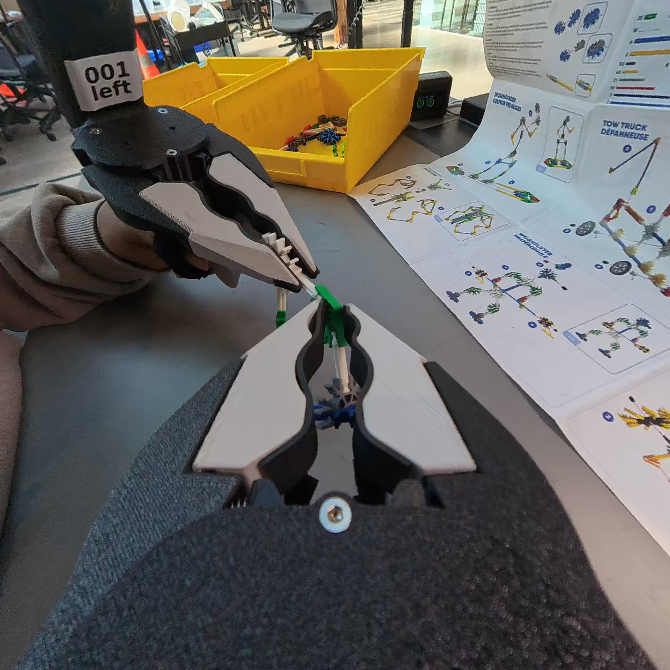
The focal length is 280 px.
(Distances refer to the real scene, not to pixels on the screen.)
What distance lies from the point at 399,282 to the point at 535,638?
273 mm

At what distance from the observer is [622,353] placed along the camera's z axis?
21.9cm

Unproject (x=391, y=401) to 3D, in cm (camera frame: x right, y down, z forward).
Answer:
(1.6, 1.9, 8.1)

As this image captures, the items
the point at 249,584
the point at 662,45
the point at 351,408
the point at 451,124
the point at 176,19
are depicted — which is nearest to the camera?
the point at 249,584

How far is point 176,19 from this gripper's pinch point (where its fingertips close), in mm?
2732

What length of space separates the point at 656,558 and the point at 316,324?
219 mm

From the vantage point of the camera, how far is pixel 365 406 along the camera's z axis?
0.08 meters

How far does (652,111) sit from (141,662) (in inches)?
15.92

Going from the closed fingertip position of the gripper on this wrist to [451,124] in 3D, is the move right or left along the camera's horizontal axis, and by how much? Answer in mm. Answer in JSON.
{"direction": "right", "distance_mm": 214}

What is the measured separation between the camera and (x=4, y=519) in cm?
19.2

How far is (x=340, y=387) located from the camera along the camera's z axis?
144mm

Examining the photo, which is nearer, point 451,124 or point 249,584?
point 249,584

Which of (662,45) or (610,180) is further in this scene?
(610,180)

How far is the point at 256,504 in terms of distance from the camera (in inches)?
2.23

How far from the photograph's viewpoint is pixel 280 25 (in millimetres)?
2745

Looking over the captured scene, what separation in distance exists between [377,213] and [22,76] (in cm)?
426.9

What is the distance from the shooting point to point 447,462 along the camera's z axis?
0.213 ft

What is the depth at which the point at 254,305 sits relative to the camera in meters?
0.29

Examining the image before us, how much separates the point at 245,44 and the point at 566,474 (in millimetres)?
6454

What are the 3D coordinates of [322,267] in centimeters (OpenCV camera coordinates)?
(-1.4, -7.6, 31.6)

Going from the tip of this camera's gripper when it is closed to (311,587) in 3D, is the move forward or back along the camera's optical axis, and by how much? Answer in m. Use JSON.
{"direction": "back", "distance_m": 0.109}

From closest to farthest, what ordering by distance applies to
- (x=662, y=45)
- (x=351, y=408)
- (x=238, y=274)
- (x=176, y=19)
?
(x=351, y=408)
(x=238, y=274)
(x=662, y=45)
(x=176, y=19)

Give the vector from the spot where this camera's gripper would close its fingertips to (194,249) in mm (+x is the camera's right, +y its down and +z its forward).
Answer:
(-80, -34, 7)

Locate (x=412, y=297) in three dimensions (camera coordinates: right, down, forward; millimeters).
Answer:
(77, -37, 276)

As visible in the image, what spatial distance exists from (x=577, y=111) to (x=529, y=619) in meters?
0.41

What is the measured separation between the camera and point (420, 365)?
0.309 feet

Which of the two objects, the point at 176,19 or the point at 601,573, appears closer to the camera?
the point at 601,573
